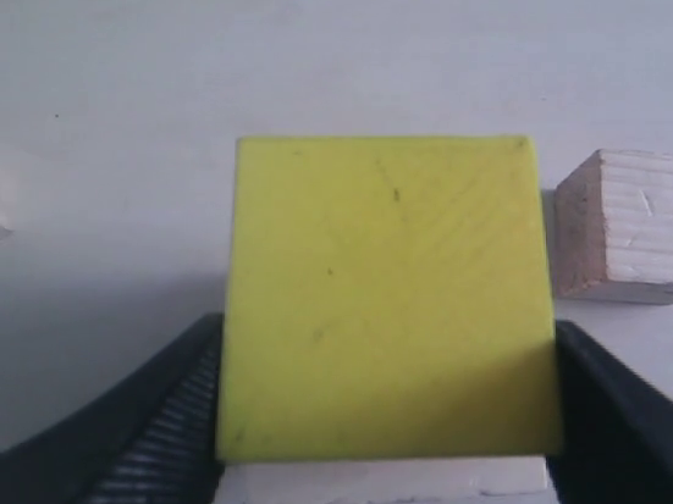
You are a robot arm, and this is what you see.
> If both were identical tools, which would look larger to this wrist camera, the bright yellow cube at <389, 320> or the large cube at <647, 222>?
the bright yellow cube
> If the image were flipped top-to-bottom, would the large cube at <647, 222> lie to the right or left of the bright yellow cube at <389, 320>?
right
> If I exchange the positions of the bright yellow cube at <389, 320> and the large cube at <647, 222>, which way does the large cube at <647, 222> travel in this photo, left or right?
left
